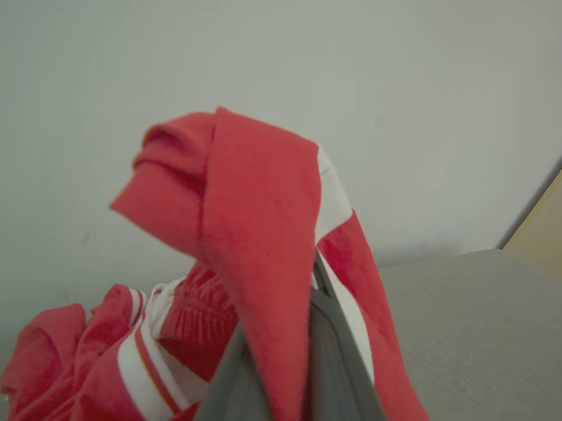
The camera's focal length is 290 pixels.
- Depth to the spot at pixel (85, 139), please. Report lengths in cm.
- 27.2 cm
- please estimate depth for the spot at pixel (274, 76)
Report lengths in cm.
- 31.2 cm
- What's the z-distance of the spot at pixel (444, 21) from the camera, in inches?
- 14.2 in
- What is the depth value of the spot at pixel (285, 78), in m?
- 0.319 m
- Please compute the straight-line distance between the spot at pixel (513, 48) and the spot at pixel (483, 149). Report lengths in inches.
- 7.5 in
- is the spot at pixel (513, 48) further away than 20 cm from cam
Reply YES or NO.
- YES
